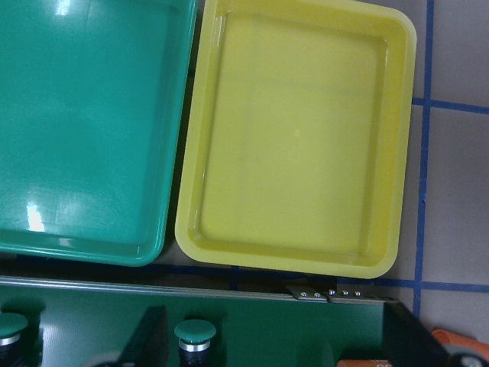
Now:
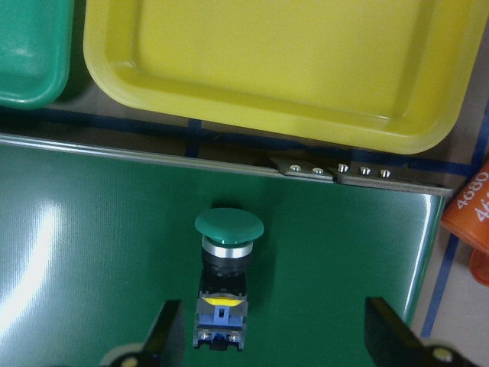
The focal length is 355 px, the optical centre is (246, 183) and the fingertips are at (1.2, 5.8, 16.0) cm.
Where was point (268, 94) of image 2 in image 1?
[281, 245]
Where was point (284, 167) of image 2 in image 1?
[297, 294]
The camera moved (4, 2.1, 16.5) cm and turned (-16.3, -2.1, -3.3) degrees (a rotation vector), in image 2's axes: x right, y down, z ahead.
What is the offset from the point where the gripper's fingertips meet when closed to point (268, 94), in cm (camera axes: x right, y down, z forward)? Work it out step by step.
In image 1: (281, 245)
Lens distortion: small
Without the rotation = (281, 245) rotated by (16.3, 2.1, 3.3) degrees = (293, 146)
Shift in y = 146 − 94 = 52 px
Pixels from centre = 146 − 183 = -37 px
Depth = (focal length × move down − pixels from centre × move ahead) ÷ shift = (355 × 2.1 − (-37) × 16.5) ÷ 52 = (745.5 − (-610.5)) ÷ 52 = 1356 ÷ 52 = 26.1 cm
Right of the camera = (x − centre x) × depth ÷ focal length = (268 − 246) × 26.1 ÷ 355 = 1.6 cm
Down from the camera = (y − centre y) × depth ÷ focal length = (94 − 183) × 26.1 ÷ 355 = -6.5 cm
Offset = (right, down, depth) − fingertips = (1.6, -6.5, 26.1) − (1.2, 5.8, 16.0) = (0.4, -12.3, 10.1) cm
Between the fingers? no
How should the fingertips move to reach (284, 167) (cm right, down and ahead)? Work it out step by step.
In image 1: (297, 294)
Lens distortion: small
Without the rotation = (297, 294) rotated by (16.3, 2.1, 3.3) degrees = (304, 193)
Shift in y = 193 − 167 = 26 px
Pixels from centre = 193 − 183 = 10 px
Depth = (focal length × move down − pixels from centre × move ahead) ÷ shift = (355 × 2.1 − 10 × 16.5) ÷ 26 = (745.5 − 165) ÷ 26 = 580.5 ÷ 26 = 22.3 cm
Right of the camera = (x − centre x) × depth ÷ focal length = (284 − 246) × 22.3 ÷ 355 = 2.4 cm
Down from the camera = (y − centre y) × depth ÷ focal length = (167 − 183) × 22.3 ÷ 355 = -1.0 cm
Offset = (right, down, depth) − fingertips = (2.4, -1.0, 22.3) − (1.2, 5.8, 16.0) = (1.2, -6.8, 6.3) cm
Between the fingers? no
